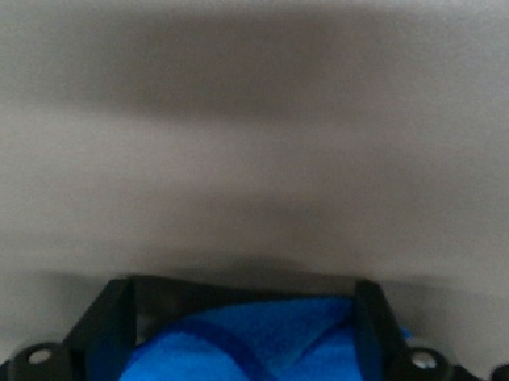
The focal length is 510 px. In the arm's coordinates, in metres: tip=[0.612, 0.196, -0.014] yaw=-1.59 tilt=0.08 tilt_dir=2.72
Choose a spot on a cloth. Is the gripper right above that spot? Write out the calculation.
Cloth: pixel (267, 380)
Spot straight below the gripper: (248, 304)
Error right in the picture ~ 0.006 m
Error up in the picture ~ -0.015 m
Picture right, in the arm's axes = (cos(yaw), sin(yaw)) = (cos(-1.59), sin(-1.59)) = (-0.019, -1.000)
Picture up, in the arm's axes = (-sin(yaw), cos(yaw)) = (1.000, -0.019)
Move = error right * picture right + error up * picture up = 0.006 * (-0.019, -1.000) + (-0.015) * (1.000, -0.019) = (-0.015, -0.006) m
Target = tip + move = (0.612, 0.196) + (-0.015, -0.006) = (0.597, 0.190) m
Distance to move = sqrt((-0.015)**2 + (-0.006)**2) = 0.016 m
Lined up (within 0.02 m)? 0.016 < 0.02, so yes
